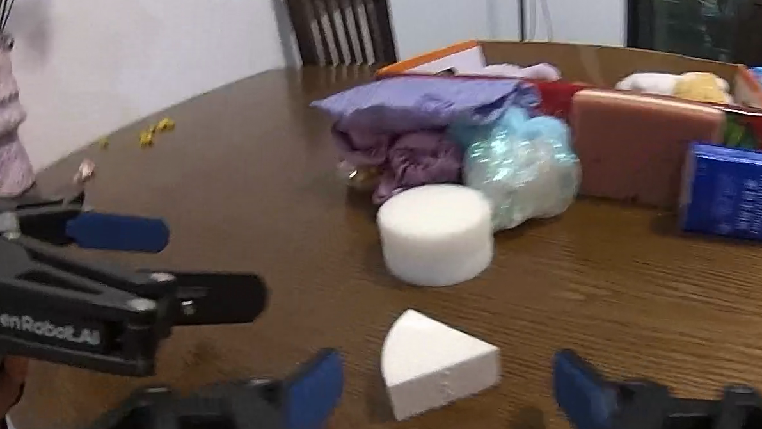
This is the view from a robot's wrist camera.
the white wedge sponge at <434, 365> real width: 1.5 inches.
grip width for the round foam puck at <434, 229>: 2.2 inches.
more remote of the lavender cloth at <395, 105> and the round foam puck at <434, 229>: The lavender cloth.
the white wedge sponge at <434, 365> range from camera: 6.5 inches.
